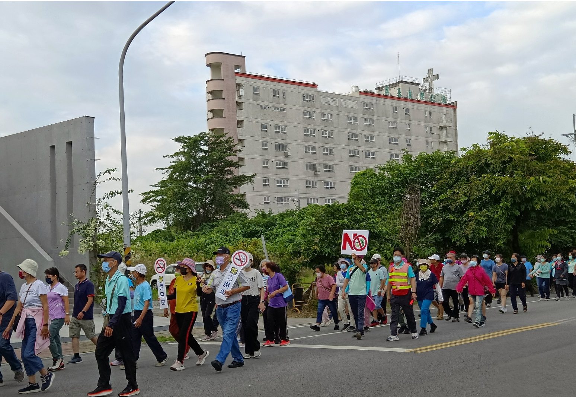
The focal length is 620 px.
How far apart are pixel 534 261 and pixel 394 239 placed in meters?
11.6

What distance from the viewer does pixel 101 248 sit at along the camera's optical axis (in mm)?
19219

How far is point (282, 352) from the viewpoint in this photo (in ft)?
39.9

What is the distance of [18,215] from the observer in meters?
24.9

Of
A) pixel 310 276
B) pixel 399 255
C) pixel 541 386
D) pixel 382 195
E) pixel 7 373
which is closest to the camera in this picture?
pixel 541 386

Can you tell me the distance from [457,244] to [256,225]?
23811 millimetres

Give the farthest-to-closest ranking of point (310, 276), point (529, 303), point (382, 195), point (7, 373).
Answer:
point (382, 195)
point (310, 276)
point (529, 303)
point (7, 373)

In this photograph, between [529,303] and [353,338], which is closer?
[353,338]

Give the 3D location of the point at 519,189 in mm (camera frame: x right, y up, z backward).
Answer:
(11167, 457, -29922)

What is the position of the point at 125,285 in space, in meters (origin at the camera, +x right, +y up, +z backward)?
(-2.27, -1.22, -8.68)

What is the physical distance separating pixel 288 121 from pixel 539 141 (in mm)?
48273

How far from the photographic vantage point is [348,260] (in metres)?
17.4

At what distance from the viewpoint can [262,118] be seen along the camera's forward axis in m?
76.2

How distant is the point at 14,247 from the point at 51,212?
2053 mm

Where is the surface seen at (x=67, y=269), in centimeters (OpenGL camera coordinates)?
(-829, -268, -2334)

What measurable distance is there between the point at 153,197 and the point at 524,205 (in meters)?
40.2

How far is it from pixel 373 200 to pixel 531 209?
8859 mm

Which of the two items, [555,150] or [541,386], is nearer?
[541,386]

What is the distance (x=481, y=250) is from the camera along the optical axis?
32.7 metres

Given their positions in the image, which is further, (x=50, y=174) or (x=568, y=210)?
(x=568, y=210)

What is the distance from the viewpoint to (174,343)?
15148 mm

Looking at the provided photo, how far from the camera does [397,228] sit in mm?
27516

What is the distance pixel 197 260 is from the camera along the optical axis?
131ft
